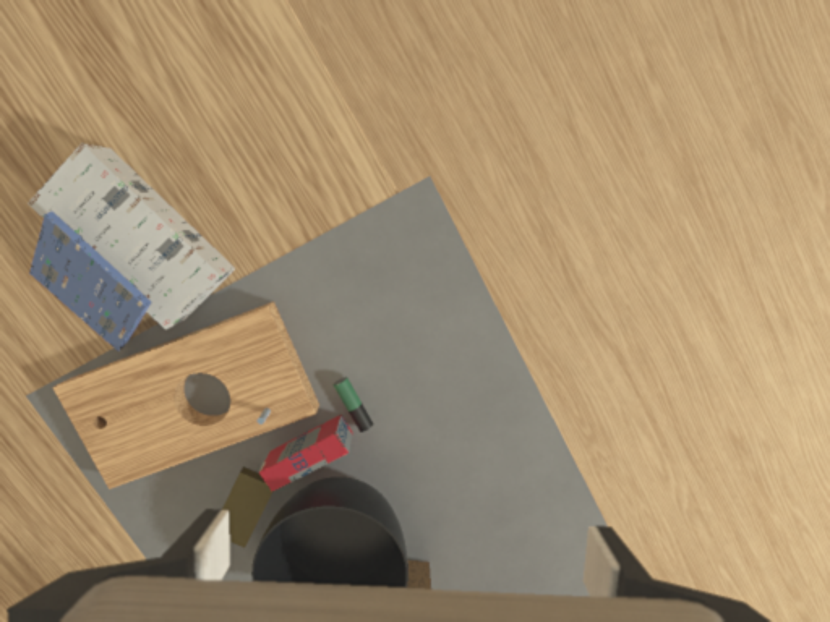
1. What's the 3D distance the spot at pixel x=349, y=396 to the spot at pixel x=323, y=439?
Approximately 1.7 in.
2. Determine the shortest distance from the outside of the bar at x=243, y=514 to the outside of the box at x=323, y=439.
Approximately 0.5 in.
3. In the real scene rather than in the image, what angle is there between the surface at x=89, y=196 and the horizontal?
Approximately 0 deg.
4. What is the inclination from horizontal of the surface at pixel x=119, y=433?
Approximately 0 deg.
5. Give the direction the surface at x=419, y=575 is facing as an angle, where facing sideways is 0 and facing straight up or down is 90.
Approximately 0 deg.
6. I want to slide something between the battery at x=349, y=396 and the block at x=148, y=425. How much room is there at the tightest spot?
Approximately 0.8 in.
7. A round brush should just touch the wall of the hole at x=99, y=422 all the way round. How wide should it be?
Approximately 0.5 in.
